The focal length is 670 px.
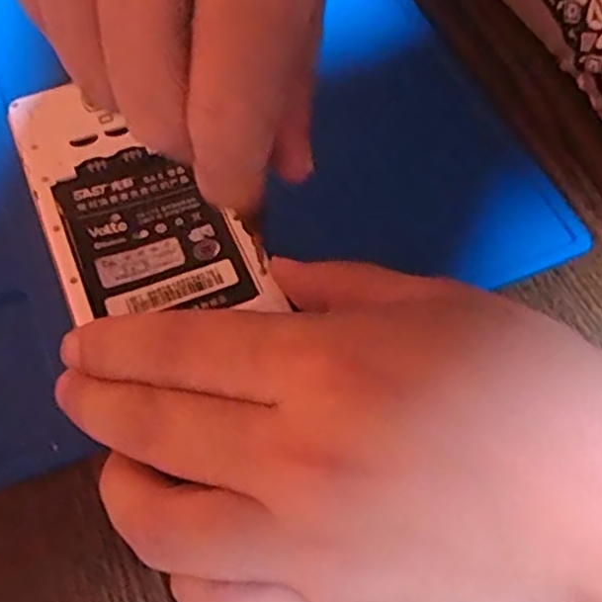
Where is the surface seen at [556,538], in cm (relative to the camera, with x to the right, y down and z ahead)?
(5.9, 5.5, 15.8)

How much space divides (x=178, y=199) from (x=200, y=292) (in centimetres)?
4.2

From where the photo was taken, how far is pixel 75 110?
0.264m

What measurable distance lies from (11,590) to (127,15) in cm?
16.0

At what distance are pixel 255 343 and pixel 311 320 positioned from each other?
15 millimetres

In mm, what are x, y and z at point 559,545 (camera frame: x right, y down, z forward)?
(60, 57, 158)

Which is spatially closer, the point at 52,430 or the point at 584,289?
the point at 52,430

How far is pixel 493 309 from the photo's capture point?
0.176 m

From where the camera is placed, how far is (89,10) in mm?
145

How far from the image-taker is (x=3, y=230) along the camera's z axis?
25.0 centimetres

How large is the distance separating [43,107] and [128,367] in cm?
13.7

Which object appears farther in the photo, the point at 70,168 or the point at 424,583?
the point at 70,168

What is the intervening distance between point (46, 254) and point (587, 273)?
0.655 feet

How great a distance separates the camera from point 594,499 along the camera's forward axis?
0.157m

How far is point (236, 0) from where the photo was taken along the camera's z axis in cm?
13.4

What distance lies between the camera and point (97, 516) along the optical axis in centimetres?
20.6

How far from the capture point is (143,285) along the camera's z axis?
23.5 cm

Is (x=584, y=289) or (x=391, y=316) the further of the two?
(x=584, y=289)

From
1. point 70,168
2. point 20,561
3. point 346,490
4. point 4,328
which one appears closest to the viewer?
point 346,490

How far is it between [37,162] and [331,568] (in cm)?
18.2

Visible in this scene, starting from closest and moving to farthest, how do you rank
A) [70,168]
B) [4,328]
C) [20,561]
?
1. [20,561]
2. [4,328]
3. [70,168]

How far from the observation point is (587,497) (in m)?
0.157

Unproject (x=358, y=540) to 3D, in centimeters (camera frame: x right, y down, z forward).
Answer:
(1.3, 5.5, 15.7)
